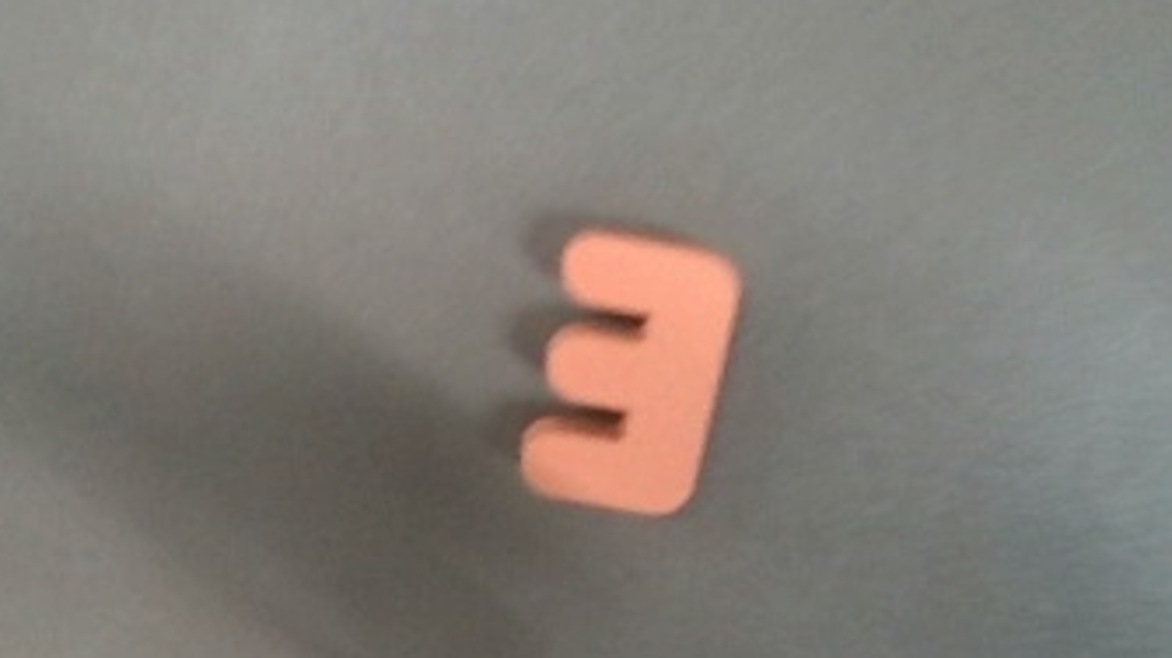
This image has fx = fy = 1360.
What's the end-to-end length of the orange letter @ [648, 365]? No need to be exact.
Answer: Approx. 32 mm.
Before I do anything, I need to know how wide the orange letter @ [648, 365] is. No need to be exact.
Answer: Approx. 20 mm.
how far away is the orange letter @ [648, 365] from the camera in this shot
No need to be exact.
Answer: Approx. 158 mm.
